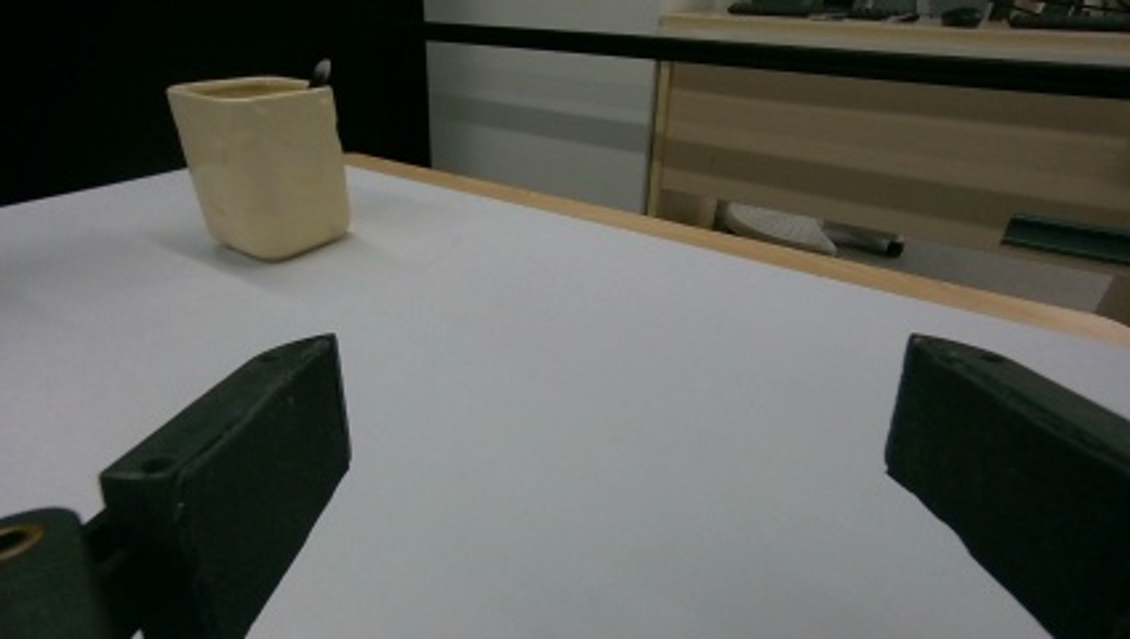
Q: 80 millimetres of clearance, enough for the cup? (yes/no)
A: No
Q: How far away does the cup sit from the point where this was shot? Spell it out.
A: Three hundred fifty-five millimetres
